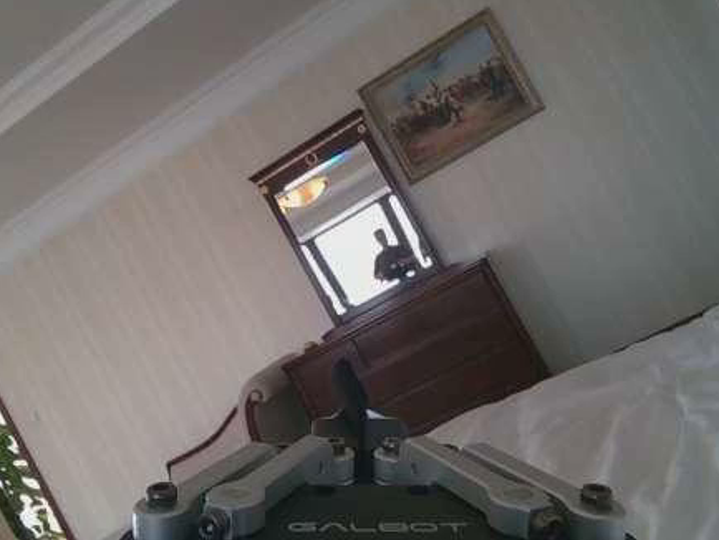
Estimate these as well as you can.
> In the actual world, pixel (579, 121) is how far from pixel (365, 360)? Tell me briefly.
About 5.4 ft, straight-line.
> From the camera, how far is pixel (216, 438)? Tell me briefly.
Approximately 12.6 ft.
> Is the distance from the camera to pixel (35, 532) smaller than the distance from the camera to pixel (217, 347)?
No.
> How far off is pixel (555, 292) from pixel (216, 438)? Tell me briefly.
Best guess: 7.0 ft.
> what depth is pixel (317, 80) at
Tell me briefly.
About 12.0 ft from the camera.
> Looking at this photo, what's the depth of pixel (579, 121)? Tell me briefly.
The depth is 11.2 ft.
> Range to pixel (555, 292)? Tell me briefly.
Roughly 11.5 ft.
> Depth estimate for pixel (365, 360), please. Tell me briefly.
Maybe 10.6 ft.
